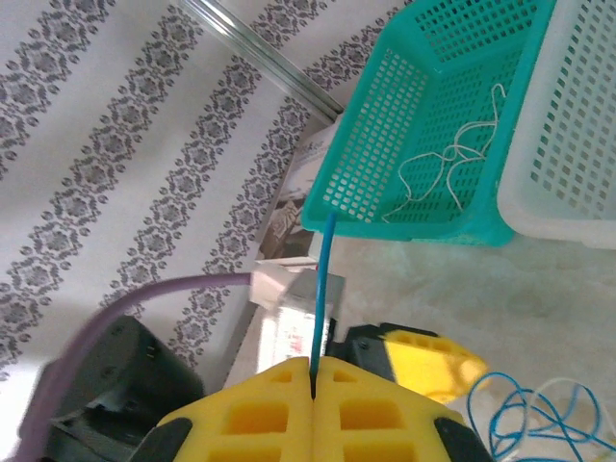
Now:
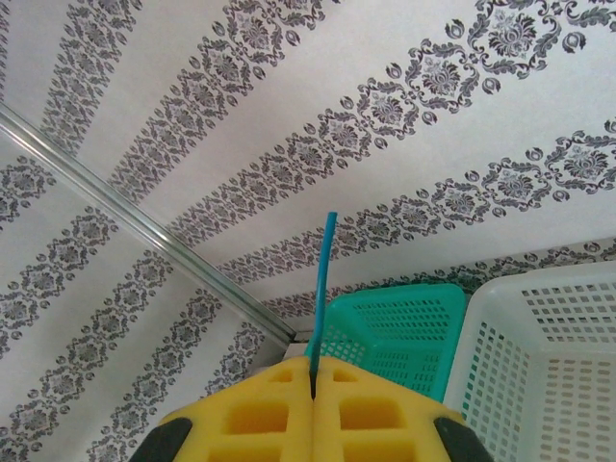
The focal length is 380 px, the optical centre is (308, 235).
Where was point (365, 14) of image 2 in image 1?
out of view
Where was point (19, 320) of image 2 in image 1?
[52, 73]
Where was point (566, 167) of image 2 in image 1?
out of view
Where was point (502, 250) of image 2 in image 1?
out of view
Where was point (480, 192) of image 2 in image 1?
out of view
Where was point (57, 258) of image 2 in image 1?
[73, 6]
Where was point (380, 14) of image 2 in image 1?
out of view
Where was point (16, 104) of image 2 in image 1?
out of view
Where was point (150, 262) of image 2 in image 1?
[177, 20]
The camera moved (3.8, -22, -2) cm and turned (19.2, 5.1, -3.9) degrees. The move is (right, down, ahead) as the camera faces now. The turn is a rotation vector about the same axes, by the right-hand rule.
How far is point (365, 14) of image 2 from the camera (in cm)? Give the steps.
Match in image 1: out of view, so can't triangulate
Estimated depth ≈ 30.8 cm
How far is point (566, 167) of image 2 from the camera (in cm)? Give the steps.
Match in image 1: out of view, so can't triangulate
Estimated depth ≈ 33.4 cm
